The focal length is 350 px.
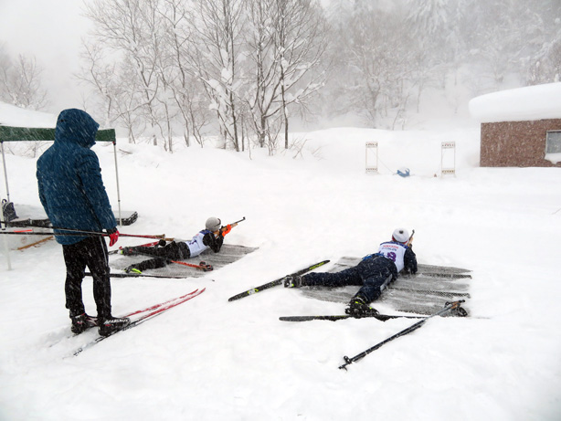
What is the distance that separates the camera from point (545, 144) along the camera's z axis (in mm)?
16156

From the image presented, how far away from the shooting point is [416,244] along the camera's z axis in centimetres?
718

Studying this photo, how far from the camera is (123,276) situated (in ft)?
19.1

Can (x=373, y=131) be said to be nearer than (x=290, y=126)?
Yes

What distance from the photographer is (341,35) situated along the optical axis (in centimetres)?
4622

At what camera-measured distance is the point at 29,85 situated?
35.1 metres

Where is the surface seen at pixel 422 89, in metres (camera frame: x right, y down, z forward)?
(19.23, -16.45, 47.72)

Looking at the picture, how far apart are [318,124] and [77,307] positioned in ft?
158

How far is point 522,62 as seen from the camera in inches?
1644

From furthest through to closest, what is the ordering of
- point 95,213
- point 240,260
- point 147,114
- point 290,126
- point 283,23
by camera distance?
point 290,126 → point 147,114 → point 283,23 → point 240,260 → point 95,213

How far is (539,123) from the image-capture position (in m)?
16.2

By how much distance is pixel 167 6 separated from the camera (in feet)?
63.3

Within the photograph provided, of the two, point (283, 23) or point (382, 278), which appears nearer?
point (382, 278)

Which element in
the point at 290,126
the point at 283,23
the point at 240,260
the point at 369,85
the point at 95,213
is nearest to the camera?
the point at 95,213

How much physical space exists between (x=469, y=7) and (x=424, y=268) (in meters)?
59.6

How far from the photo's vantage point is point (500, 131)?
671 inches

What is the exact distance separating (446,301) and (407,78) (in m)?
45.2

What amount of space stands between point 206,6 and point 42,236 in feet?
48.1

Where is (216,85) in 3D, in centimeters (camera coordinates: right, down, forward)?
(-318, -618, 1739)

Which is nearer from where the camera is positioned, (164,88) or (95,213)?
(95,213)

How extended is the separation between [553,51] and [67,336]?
4774cm

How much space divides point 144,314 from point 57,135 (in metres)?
2.27

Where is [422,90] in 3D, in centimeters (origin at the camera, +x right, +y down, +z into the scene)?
(1967, -1657, 4881)
